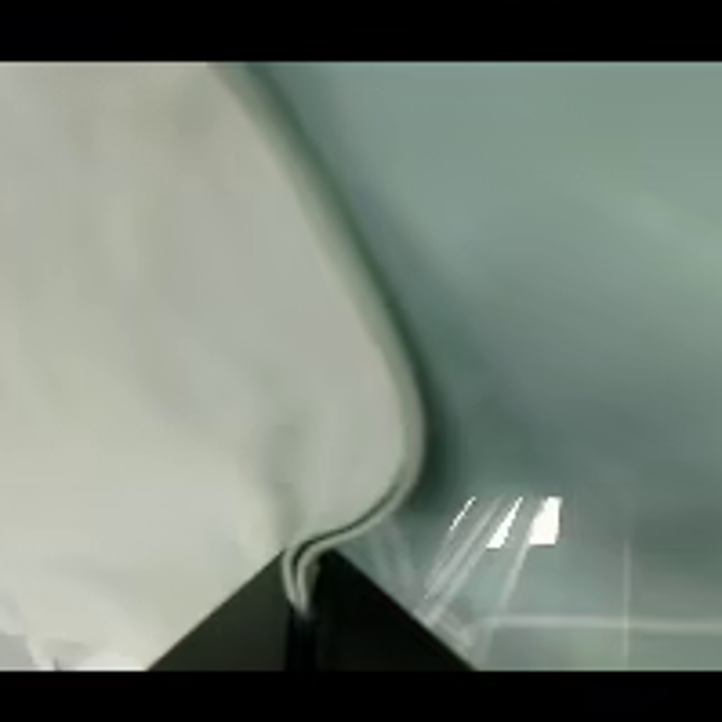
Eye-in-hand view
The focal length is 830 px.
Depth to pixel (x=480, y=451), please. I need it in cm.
Estimated at 16.3 cm.
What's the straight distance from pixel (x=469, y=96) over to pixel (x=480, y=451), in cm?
I'd say 6.8 cm.
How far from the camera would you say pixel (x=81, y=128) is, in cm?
Depth: 16.9 cm.
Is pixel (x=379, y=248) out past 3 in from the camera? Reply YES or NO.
YES
